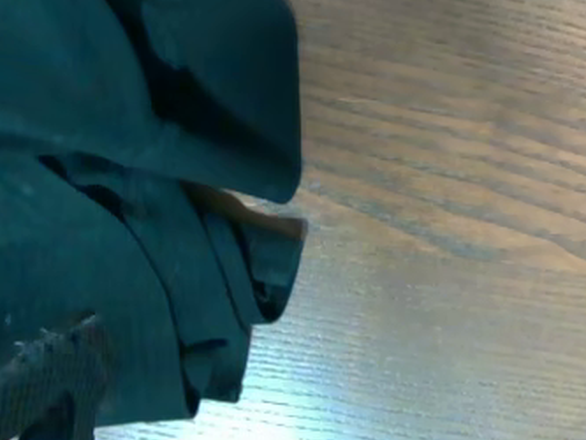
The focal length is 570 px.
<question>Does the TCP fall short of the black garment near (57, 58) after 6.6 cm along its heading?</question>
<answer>yes</answer>
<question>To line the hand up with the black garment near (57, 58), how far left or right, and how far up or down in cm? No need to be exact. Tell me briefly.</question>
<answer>I'd say 13 cm left and 0 cm up.</answer>
